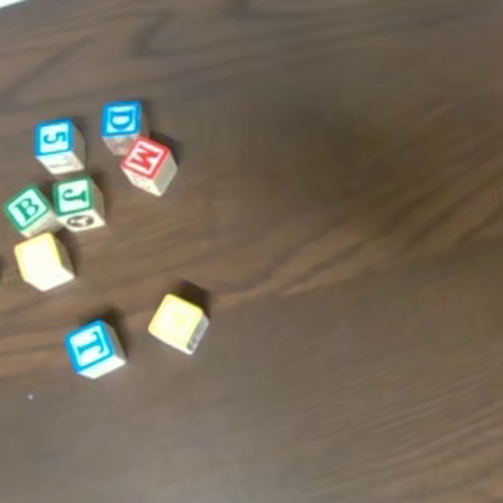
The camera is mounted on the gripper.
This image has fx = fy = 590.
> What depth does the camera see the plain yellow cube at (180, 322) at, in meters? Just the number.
0.421
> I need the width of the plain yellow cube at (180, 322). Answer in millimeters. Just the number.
38
